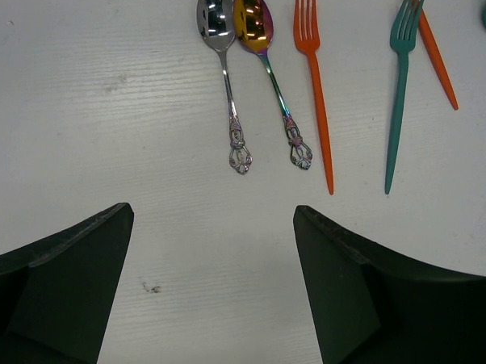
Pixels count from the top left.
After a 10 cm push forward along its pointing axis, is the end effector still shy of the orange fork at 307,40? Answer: Yes
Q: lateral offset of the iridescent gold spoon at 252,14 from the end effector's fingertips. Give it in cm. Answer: Around 2.8 cm right.
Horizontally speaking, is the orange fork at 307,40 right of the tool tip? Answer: Yes
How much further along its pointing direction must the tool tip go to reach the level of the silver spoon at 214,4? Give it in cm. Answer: The silver spoon at 214,4: 19.0 cm.
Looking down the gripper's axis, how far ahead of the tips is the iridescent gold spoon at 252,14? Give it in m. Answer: About 0.187 m along the axis.
